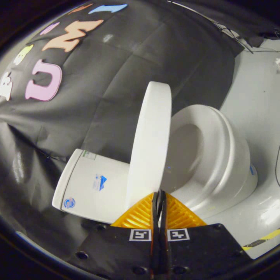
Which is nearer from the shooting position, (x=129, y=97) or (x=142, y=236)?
(x=142, y=236)

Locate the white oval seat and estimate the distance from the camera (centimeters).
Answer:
[216, 144], 19.0 centimeters

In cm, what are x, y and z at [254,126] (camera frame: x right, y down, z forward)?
(48.5, -7.6, 38.1)

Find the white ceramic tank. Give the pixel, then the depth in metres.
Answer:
(92,186), 0.427 metres

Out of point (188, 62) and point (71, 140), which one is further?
point (71, 140)

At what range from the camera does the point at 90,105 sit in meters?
0.65

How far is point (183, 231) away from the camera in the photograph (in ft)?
0.20

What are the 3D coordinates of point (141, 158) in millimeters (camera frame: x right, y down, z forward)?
(2, 23, 139)

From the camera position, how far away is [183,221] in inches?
3.13

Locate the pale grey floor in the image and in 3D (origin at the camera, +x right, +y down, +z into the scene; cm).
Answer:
(259,117), at (51.7, -13.0, 36.8)

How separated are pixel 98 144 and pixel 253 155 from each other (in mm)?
799

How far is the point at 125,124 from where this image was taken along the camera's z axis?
697 millimetres

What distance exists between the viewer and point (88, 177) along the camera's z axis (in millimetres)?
455

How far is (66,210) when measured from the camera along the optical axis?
313 millimetres

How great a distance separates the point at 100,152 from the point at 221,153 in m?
0.72

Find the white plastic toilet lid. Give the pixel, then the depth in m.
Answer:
(148, 144), 0.140 m

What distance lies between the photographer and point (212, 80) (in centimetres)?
57.1

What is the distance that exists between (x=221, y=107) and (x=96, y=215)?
87.9 cm

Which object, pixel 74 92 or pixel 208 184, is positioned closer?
pixel 208 184

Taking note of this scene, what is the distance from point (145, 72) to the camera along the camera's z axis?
559mm

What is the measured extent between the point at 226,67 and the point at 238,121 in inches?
16.89
